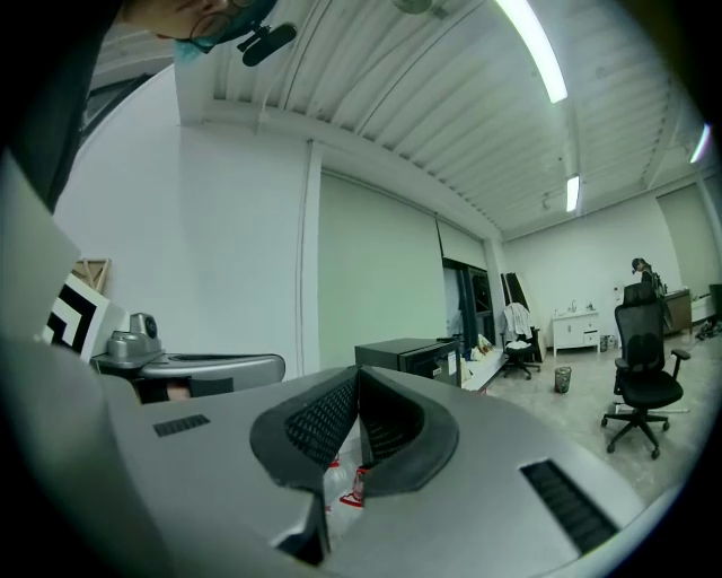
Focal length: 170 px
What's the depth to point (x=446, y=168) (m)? 1.90m.
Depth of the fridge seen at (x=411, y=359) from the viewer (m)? 0.63m.
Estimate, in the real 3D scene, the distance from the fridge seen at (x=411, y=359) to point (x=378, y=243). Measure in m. 1.29m.
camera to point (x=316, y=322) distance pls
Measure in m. 1.04m.
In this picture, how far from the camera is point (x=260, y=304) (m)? 0.91m.
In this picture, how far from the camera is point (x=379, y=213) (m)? 1.79m.
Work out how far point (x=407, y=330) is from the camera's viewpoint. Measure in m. 1.70m.
